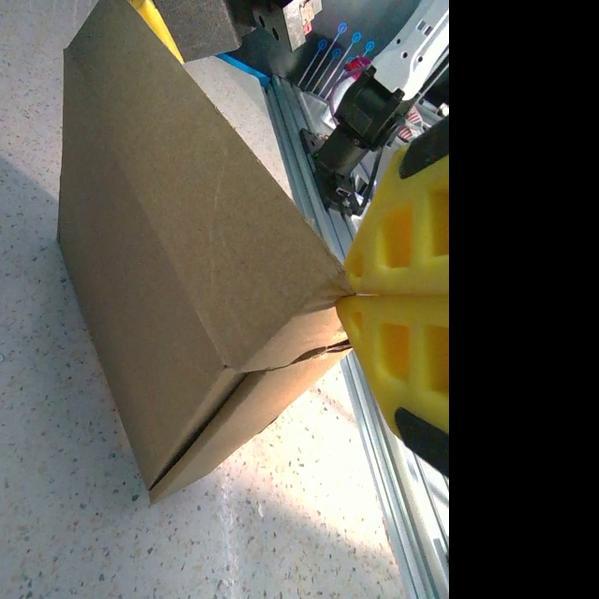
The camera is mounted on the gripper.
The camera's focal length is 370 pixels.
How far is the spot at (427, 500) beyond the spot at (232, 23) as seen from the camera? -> 4.6 inches
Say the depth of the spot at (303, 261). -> 3.4 inches
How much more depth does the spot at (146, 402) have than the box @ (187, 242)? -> 1.9 inches
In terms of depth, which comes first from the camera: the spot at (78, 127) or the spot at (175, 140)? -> the spot at (175, 140)
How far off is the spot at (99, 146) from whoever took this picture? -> 6.4 inches
